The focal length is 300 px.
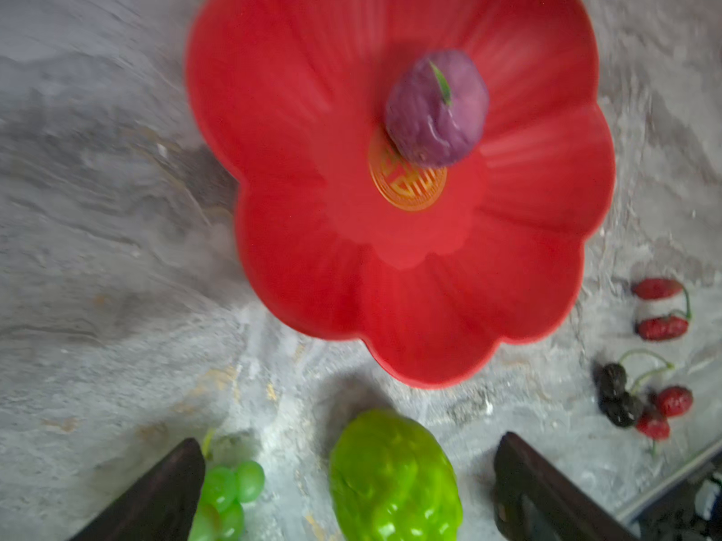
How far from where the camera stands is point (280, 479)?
0.608 feet

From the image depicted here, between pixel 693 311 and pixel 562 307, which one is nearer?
pixel 562 307

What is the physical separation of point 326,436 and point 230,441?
0.059 metres

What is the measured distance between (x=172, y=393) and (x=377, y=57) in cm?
23.0

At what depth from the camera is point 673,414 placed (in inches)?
11.65

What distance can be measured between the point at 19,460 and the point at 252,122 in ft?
0.637

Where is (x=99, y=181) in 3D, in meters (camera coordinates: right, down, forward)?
(-0.135, -0.043, 0.152)

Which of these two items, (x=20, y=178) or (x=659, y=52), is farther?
(x=659, y=52)

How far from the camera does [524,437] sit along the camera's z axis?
25.6cm

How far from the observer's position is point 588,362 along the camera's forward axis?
11.08 inches

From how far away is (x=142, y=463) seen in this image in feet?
0.521

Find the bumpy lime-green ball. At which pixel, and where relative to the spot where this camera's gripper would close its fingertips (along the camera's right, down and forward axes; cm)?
(392, 472), offset (2.0, 4.1, 5.7)

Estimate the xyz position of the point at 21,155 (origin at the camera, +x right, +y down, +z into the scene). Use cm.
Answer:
(-16.4, -5.2, 14.1)

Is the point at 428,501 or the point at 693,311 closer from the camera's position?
the point at 428,501

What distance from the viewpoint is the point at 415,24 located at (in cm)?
20.3

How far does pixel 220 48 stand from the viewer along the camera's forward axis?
13.1cm

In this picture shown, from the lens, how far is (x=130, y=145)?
0.157 metres

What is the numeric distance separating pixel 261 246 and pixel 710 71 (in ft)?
1.630
